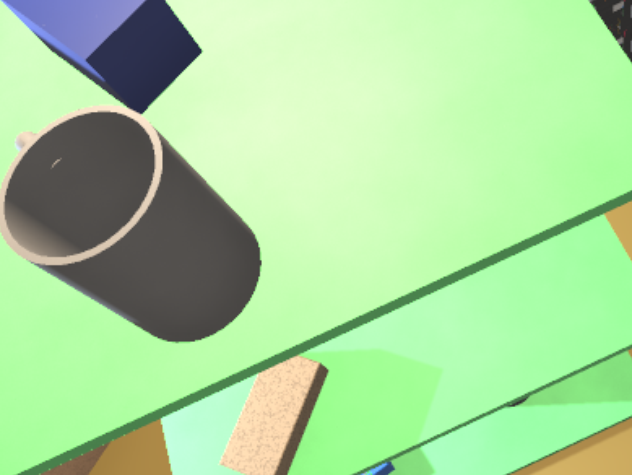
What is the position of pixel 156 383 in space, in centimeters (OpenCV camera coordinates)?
(-6.9, 6.4, 38.9)

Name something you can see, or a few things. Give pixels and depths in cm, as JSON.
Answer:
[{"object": "block", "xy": [101, 20], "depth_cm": 41.8}, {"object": "mug", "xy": [158, 254], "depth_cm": 32.4}, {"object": "box", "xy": [275, 420], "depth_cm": 60.6}]

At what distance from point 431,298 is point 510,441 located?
25.8 centimetres

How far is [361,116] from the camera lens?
1.348 feet

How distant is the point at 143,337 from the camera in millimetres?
400

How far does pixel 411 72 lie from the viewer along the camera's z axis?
41.2 centimetres

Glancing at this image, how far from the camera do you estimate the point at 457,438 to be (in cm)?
82.6

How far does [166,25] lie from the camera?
433 millimetres

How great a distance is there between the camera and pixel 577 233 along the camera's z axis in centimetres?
60.8

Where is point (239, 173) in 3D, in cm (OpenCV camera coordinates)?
(-3.7, -3.3, 42.0)

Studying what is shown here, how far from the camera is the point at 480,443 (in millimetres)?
817

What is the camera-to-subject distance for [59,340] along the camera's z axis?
414 mm

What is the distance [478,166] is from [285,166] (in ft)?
0.318
